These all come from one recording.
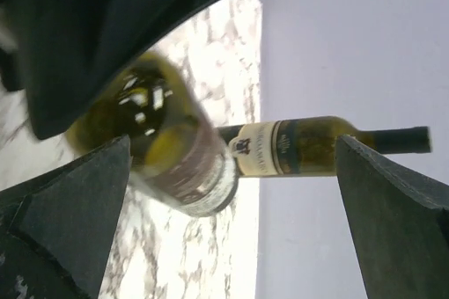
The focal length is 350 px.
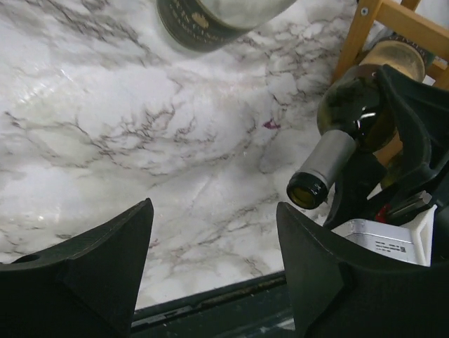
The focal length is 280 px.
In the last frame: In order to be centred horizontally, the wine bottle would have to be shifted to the left.
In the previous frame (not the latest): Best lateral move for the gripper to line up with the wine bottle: right.
